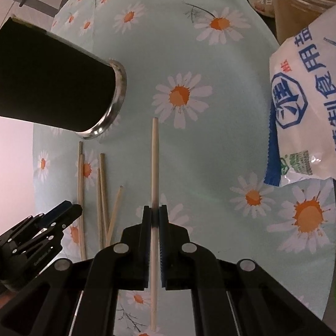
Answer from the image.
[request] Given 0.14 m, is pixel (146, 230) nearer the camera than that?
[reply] Yes
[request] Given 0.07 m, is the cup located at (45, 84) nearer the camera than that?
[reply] No
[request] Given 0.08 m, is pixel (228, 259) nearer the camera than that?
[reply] No
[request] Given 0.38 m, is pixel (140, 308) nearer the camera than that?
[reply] Yes
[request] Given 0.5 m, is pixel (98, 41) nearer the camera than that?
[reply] Yes
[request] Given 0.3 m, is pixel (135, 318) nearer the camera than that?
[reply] Yes
